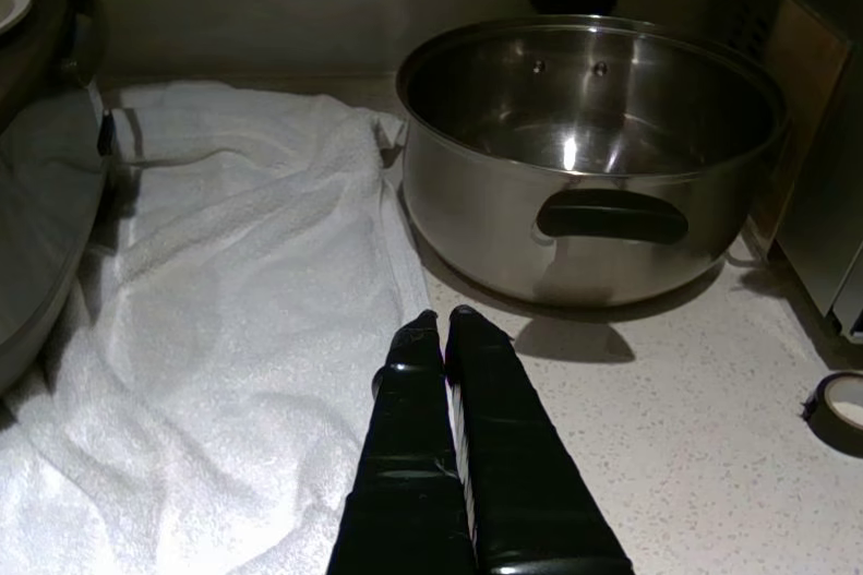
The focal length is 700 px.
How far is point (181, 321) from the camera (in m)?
0.455
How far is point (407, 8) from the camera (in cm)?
63.0
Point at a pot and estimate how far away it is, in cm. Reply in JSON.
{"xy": [598, 126], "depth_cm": 56.3}
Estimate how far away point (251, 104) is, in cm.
63.2
